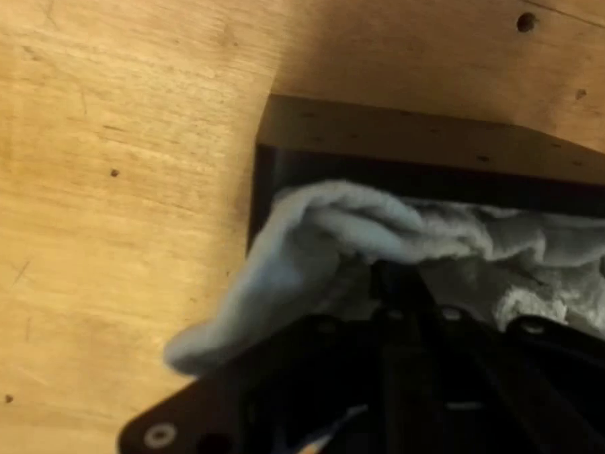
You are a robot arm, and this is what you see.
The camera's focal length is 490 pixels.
how far point <296, 53> from the light grey cloth at pixel <579, 239> Answer: It comes to 15.9 centimetres.
Need depth of the light grey cloth at pixel <579, 239> from the camera. Answer: Somewhere near 15.4 centimetres.
What's the depth of point <296, 53> in this frame? Answer: Looks like 24.8 centimetres.
